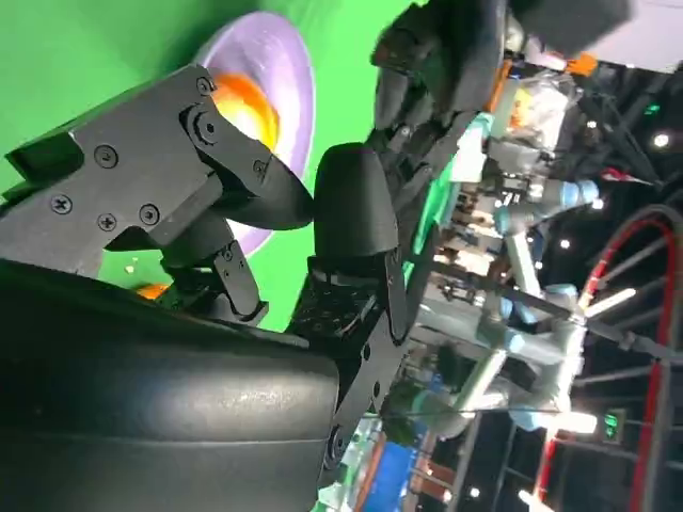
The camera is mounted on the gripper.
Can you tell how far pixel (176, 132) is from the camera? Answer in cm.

8.1 cm.

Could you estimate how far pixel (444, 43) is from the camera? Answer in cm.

18.7 cm.

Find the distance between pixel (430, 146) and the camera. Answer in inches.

7.7 in.

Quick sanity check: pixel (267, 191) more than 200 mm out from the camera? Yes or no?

No.

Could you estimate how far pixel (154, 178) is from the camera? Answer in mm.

77 mm.

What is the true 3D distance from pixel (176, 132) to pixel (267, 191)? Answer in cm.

2.9 cm.

